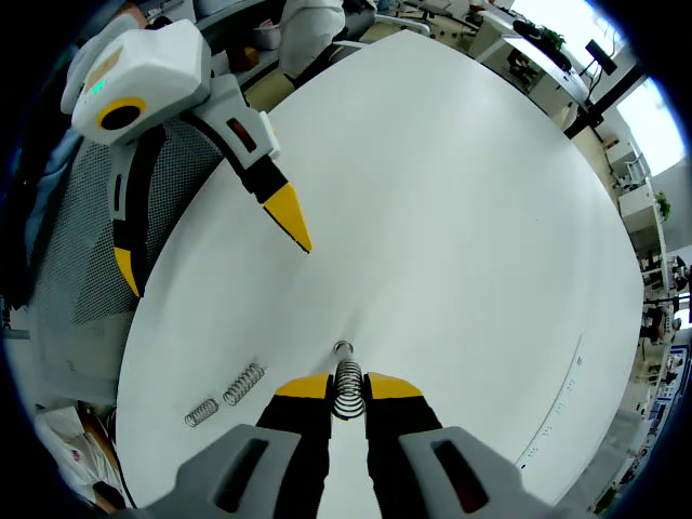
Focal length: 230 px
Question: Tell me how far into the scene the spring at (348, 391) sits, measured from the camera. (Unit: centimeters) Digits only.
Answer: 9.7

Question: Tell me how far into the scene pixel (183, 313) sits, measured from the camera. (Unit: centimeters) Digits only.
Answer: 18.7

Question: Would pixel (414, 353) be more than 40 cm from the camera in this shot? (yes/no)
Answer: No

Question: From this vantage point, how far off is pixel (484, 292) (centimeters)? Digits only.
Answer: 21.1

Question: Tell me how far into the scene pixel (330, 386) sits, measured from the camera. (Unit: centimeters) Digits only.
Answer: 9.6

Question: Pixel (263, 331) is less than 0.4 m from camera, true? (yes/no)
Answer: Yes

